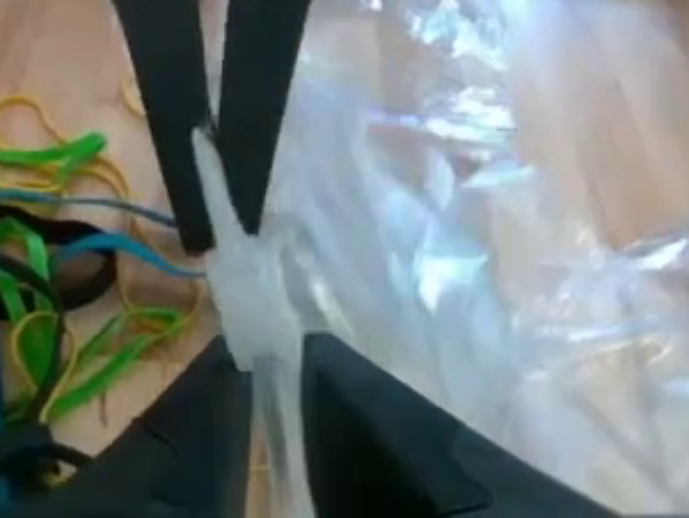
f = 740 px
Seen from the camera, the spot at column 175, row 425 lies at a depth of 73 mm.
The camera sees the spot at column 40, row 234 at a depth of 275 mm.
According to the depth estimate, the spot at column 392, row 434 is 74 mm from the camera.
